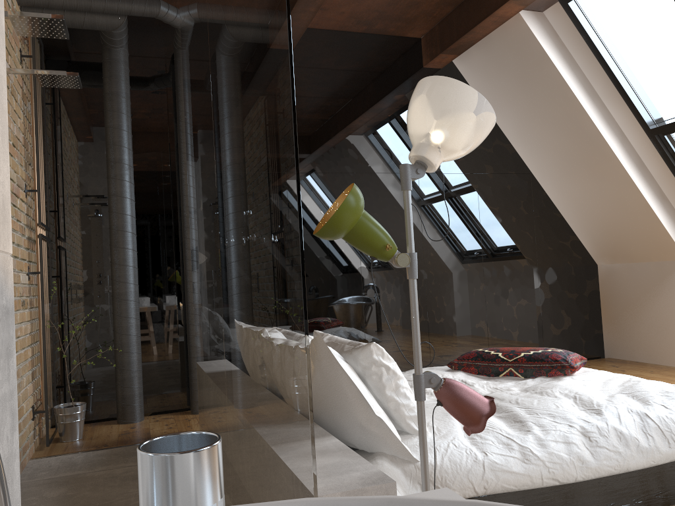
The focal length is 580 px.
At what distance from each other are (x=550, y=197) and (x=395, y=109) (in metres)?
1.96

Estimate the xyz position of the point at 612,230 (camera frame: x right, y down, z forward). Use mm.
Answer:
(2738, -227, 5830)

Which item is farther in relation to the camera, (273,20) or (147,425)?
(147,425)

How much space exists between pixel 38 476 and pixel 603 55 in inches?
200

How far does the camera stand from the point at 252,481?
2170 millimetres

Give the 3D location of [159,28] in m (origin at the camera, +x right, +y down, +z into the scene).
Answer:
(-1.52, -1.92, 4.99)

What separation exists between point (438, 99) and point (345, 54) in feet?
13.7

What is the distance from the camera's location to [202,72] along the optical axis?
307cm

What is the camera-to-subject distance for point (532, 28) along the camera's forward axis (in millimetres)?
4934

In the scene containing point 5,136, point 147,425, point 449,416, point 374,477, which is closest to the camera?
point 5,136

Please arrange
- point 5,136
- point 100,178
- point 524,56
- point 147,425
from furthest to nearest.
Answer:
point 524,56
point 100,178
point 147,425
point 5,136

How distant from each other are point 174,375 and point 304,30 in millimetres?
3111

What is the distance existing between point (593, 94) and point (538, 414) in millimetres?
3636

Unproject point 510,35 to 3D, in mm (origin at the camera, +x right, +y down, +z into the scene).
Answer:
(1520, -1914, 5136)

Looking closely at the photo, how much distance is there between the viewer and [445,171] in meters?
5.82

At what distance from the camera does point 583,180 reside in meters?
5.67

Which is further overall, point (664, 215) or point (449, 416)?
point (664, 215)

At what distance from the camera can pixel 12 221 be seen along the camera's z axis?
11.3 feet

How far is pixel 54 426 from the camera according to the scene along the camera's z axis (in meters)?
4.16

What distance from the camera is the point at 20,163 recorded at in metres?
3.77

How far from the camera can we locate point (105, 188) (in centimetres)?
477

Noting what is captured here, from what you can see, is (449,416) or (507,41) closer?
(449,416)

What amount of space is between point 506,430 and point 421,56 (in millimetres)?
4412
